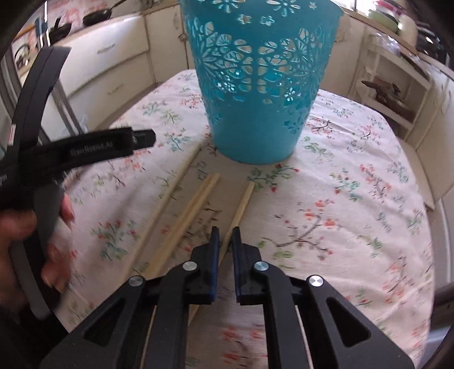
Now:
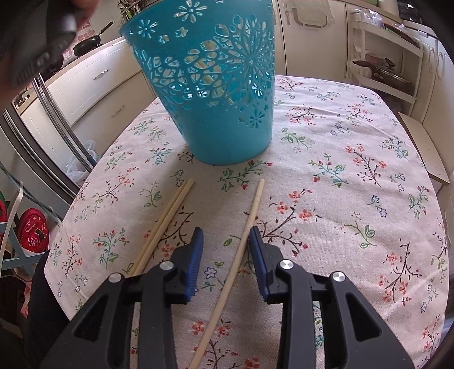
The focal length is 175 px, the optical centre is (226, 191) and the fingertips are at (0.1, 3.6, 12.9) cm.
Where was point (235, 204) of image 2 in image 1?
[265, 206]
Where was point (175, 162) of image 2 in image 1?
[195, 152]
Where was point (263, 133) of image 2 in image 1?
[294, 140]
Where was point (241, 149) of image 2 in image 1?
[274, 151]
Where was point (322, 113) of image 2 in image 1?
[339, 129]
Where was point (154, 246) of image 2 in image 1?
[175, 244]
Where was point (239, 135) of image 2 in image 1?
[277, 138]
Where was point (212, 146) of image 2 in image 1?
[247, 143]
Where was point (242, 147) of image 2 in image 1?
[276, 150]
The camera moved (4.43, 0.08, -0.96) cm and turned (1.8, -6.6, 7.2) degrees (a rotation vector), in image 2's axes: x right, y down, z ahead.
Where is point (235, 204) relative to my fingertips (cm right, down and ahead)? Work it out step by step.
Same point in image 1: (265, 206)
Lens distortion: small
With the camera's turn undone = (265, 206) rotated by (-1.8, 6.6, -7.2) degrees = (289, 206)
Parallax in x = 289 - 235 = 54 px
Pixels from centre = 289 - 226 = 63 px
Depth = (focal length · move right - pixels from centre · move ahead) / parallax = (175 · 4.43 - 63 · (-0.96)) / 54 = (775.25 - (-60.48)) / 54 = 835.73 / 54 = 15.5 cm
Right of the camera = (x - centre x) · depth / focal length = (235 - 226) · 15.5 / 175 = 0.8 cm
Down from the camera = (y - centre y) · depth / focal length = (204 - 191) · 15.5 / 175 = 1.2 cm
From the fingertips = (right, down, depth) - fingertips = (0.8, 1.2, 15.5) - (0.1, 3.6, 12.9) = (0.7, -2.4, 2.6) cm
If I closed now, would that point be between the fingertips? no
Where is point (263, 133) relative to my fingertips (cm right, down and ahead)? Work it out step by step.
Same point in image 1: (294, 140)
Lens distortion: too large to triangulate
Depth by eye ≈ 16.2 cm
Right of the camera ≈ 3.6 cm
Down from the camera ≈ -5.6 cm
From the fingertips = (right, down, depth) - fingertips = (3.6, -5.6, 16.2) - (0.1, 3.6, 12.9) = (3.5, -9.2, 3.3) cm
If I closed now, would that point be between the fingertips? no
